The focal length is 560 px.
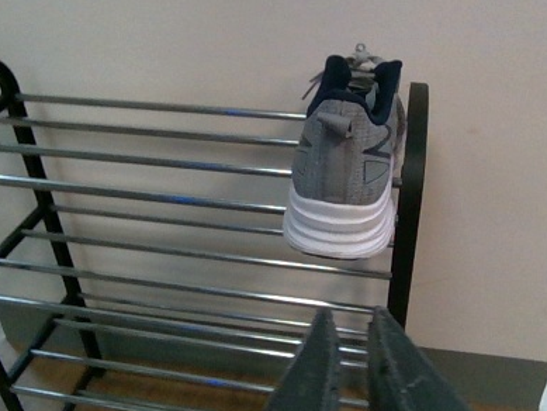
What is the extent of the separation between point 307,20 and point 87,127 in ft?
0.926

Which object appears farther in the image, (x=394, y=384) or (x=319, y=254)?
(x=319, y=254)

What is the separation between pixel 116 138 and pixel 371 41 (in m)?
0.328

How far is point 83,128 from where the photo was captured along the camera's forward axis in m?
0.652

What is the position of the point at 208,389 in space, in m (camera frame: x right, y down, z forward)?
(-0.107, 0.307, 0.946)

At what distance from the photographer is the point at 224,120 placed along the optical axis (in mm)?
634

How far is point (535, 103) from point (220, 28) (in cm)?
33.2

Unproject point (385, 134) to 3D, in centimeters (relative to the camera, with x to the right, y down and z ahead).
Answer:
(7.7, -4.8, 37.8)

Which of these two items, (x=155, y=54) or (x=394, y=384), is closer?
(x=394, y=384)

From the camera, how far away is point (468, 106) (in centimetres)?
57.2

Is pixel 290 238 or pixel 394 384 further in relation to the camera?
pixel 290 238

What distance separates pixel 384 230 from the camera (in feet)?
1.296

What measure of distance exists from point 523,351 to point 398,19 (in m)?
0.514

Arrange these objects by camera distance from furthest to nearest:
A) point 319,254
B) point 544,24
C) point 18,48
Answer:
point 18,48, point 544,24, point 319,254

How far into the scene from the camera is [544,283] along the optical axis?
694 mm

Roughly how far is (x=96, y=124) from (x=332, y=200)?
0.390m

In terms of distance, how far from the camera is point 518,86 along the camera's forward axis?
0.550 metres

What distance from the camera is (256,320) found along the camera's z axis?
2.459 ft

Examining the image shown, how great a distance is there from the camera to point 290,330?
785 millimetres

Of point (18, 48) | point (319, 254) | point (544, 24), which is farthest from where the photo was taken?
point (18, 48)

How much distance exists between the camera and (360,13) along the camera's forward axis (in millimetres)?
536

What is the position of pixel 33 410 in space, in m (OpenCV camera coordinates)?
(-0.384, 0.328, 0.919)

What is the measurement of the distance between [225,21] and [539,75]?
31.9 centimetres
